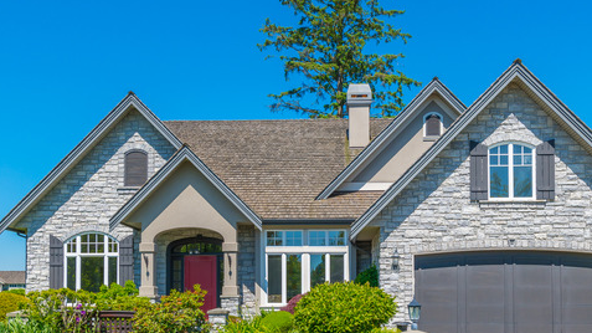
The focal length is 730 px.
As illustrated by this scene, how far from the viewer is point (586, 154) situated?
17703 millimetres

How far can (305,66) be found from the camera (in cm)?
3760

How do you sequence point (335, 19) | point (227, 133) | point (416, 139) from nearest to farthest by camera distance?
point (416, 139)
point (227, 133)
point (335, 19)

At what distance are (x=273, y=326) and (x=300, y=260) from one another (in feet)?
20.2

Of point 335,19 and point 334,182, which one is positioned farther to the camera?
point 335,19

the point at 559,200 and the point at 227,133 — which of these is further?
the point at 227,133

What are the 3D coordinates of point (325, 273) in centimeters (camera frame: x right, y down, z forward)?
(82, 294, 1993)

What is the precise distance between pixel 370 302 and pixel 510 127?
8007mm

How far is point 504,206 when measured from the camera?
17758mm

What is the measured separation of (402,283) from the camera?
17.7 m

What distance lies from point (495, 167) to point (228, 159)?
345 inches

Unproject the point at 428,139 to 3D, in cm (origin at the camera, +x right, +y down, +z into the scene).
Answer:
(388, -78, 2127)

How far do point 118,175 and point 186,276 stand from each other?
12.7ft

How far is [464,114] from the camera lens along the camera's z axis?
1743 centimetres

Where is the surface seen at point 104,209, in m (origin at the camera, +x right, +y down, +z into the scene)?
(-5.69, 1.28, 21.92)

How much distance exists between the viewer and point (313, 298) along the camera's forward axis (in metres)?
12.0

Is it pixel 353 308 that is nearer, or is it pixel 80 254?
pixel 353 308

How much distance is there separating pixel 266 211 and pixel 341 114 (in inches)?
704

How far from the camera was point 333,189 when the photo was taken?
20.6 m

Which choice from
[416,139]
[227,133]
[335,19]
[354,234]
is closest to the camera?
[354,234]

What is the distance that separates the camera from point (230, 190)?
1883 centimetres

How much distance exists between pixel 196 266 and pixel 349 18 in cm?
2204

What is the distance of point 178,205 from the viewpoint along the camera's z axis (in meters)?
19.3
